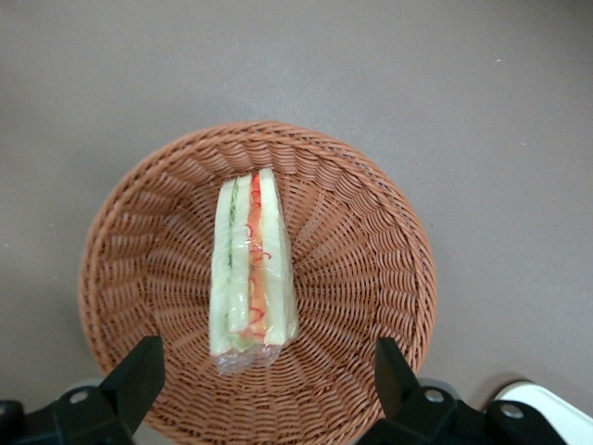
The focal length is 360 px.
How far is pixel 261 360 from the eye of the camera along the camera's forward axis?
236mm

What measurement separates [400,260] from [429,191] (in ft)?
0.26

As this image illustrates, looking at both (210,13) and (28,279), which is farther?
(28,279)

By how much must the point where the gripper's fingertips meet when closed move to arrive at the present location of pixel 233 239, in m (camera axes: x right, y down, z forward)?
(-0.035, -0.043, 0.098)

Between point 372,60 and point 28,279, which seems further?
point 28,279

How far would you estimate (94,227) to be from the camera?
0.927ft

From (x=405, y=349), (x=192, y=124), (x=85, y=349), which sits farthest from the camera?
(x=85, y=349)

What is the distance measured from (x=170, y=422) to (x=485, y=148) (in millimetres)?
379

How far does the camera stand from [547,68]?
0.32 m

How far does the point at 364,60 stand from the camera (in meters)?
0.32

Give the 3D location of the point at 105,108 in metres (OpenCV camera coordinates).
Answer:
(-0.175, -0.108, 0.322)

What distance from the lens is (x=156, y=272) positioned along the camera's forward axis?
33.3cm

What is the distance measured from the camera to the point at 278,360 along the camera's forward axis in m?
0.35

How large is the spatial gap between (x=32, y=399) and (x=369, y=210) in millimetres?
383

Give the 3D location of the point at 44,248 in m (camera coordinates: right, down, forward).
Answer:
(-0.243, 0.021, 0.340)

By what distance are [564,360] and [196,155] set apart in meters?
0.41

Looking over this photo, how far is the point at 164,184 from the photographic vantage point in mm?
295

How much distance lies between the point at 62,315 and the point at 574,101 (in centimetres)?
52.7

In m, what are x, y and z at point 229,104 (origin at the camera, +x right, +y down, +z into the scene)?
(-0.063, -0.111, 0.324)

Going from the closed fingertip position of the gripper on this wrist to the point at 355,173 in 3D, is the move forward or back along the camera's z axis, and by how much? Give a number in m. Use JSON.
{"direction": "forward", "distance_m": 0.113}

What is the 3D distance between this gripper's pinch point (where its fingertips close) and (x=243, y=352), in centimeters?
7.3

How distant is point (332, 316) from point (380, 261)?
0.07m

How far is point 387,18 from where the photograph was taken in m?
0.32

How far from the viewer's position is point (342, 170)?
0.29 m

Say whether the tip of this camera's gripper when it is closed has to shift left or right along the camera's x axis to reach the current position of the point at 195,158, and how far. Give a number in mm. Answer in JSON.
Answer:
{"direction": "left", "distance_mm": 70}

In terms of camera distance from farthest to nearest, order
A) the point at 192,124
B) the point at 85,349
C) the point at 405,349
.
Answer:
the point at 85,349, the point at 192,124, the point at 405,349
